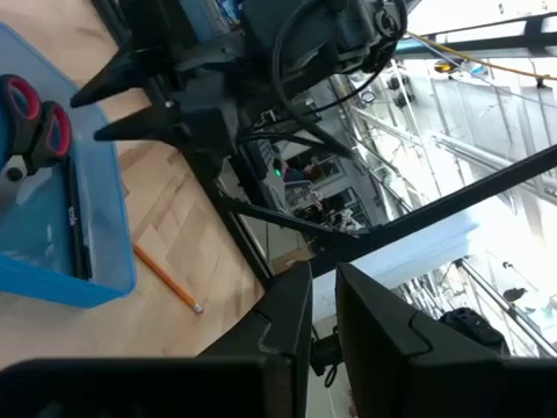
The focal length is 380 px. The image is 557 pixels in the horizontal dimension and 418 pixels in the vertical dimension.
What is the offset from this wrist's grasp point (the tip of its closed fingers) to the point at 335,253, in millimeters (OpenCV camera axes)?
(91, 61, 571)

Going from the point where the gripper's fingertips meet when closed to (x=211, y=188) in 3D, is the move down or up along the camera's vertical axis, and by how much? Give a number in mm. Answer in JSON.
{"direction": "up", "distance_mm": 52}

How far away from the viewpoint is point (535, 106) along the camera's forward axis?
7.719ft

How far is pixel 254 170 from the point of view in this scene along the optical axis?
75.9 cm

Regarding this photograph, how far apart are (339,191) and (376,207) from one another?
1.321 feet

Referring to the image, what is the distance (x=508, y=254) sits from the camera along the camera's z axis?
123.57 inches

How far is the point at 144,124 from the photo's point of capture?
28.5cm

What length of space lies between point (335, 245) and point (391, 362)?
62.8 centimetres

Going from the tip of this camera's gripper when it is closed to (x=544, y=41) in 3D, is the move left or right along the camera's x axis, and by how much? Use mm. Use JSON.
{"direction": "right", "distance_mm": 1125}

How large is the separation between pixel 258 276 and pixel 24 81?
0.434 metres

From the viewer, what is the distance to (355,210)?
11.289 ft

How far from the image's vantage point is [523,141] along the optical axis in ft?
8.431

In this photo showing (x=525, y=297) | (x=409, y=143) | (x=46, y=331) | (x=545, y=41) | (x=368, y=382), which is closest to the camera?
(x=368, y=382)

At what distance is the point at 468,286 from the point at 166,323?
3589 mm

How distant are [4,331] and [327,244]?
1.789ft

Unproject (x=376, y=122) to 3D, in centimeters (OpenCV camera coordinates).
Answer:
(100.3, -88.2, 381.2)

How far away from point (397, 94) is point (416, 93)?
0.181m

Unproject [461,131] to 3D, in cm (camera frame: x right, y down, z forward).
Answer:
(167.0, -70.5, 337.4)

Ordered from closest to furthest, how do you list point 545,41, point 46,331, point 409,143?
point 46,331 < point 545,41 < point 409,143

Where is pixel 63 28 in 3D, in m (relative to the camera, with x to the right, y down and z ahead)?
(-0.221, -0.185, 0.390)

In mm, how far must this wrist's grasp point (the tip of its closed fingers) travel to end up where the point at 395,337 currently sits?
48

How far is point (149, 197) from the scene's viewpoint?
400 millimetres

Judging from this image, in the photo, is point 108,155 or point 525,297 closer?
point 108,155

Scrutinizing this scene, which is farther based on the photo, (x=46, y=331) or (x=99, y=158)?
(x=99, y=158)

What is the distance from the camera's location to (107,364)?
35mm

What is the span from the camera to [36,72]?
1.002 ft
